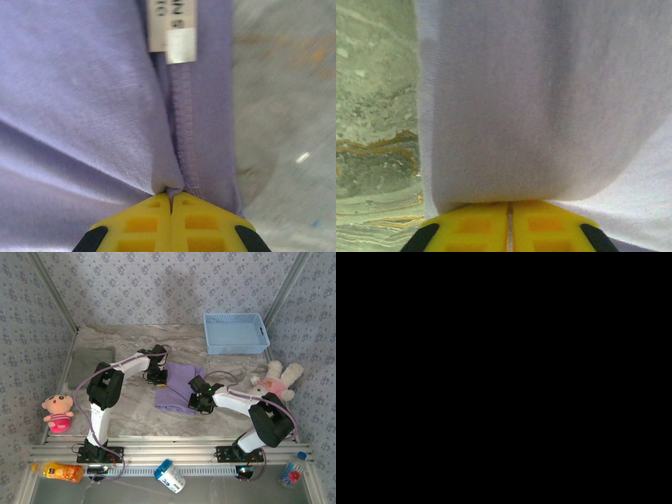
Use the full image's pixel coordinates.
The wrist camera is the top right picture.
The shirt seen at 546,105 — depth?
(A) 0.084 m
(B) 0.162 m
(A)
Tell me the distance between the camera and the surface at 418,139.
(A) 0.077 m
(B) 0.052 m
(A)
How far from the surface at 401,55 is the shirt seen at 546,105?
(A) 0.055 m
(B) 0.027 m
(A)
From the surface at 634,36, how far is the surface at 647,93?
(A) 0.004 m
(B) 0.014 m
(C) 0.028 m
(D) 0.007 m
(C)
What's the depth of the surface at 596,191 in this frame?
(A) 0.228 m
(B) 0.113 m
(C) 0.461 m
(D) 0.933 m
(B)
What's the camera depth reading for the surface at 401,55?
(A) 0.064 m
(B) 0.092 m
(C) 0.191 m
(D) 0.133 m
(A)
